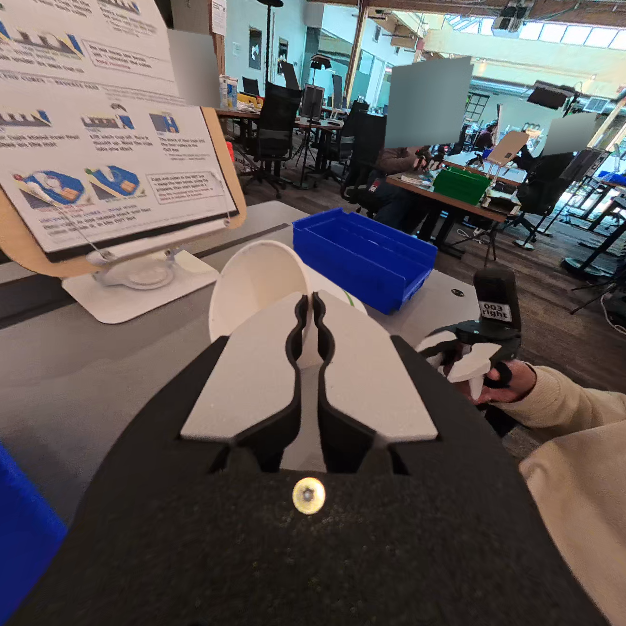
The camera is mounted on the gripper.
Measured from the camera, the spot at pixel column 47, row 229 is 29.4 cm away.
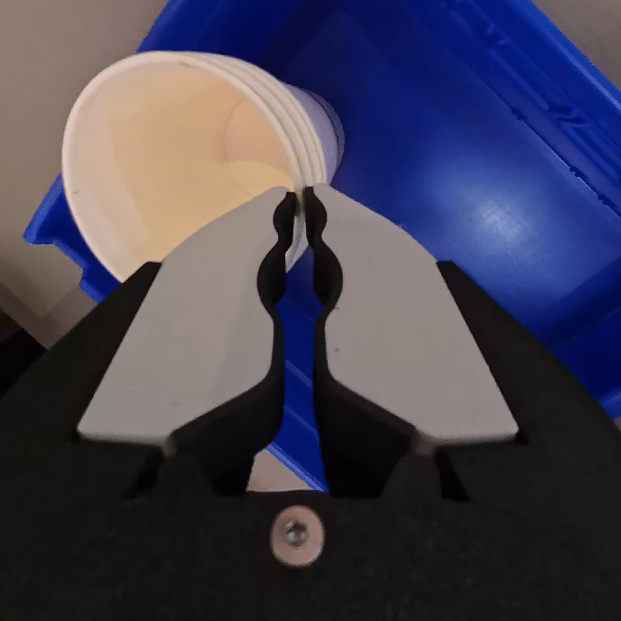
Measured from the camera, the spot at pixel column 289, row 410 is 26.4 cm away.
